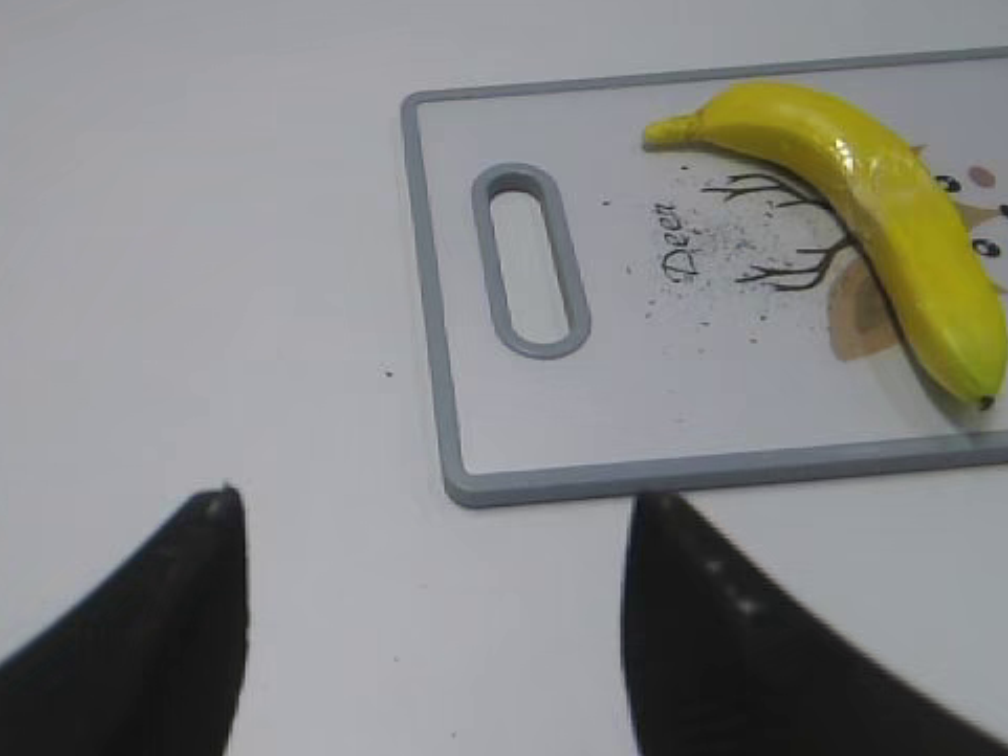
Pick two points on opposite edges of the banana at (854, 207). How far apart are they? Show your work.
Real size ≈ 16.1 cm
Edges: (716, 95), (1007, 332)
Size in pixels = sqrt((1007 - 716)^2 + (332 - 95)^2) = 375 px
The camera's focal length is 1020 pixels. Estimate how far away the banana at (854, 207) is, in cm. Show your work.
Distance = focal length * real size / size in pixels = 1020 * 16.1 / 375 = 43.8 cm
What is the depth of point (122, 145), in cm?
50.0
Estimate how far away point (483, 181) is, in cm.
47.2
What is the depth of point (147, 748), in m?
0.084
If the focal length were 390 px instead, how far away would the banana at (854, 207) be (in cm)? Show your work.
Distance = focal length * real size / size in pixels = 390 * 16.1 / 375 = 16.7 cm
